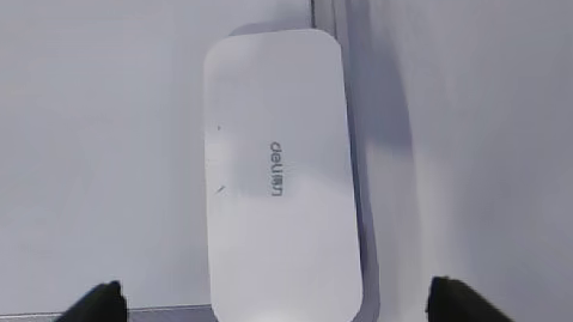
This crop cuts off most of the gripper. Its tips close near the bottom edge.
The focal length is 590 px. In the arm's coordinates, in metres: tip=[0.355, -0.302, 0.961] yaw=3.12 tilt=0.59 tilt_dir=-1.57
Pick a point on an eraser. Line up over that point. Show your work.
Eraser: pixel (279, 181)
Where the gripper would land: (271, 304)
Error right in the image ≈ 0.004 m
Error up in the image ≈ 0.049 m
Image right, in the arm's axes = (cos(yaw), sin(yaw)) = (cos(3.12), sin(3.12)) = (-1.000, 0.022)
Image up, in the arm's axes = (-sin(yaw), cos(yaw)) = (-0.022, -1.000)
Move = error right × image right + error up × image up = 0.004 × (-1.000, 0.022) + 0.049 × (-0.022, -1.000) = (-0.005, -0.049) m
New position = tip + move = (0.355, -0.302) + (-0.005, -0.049) = (0.350, -0.351) m
Distance to move = √((-0.005)² + (-0.049)²) = 0.049 m
Lined up before moving (within 0.02 m)? 0.049 ≥ 0.02, so no
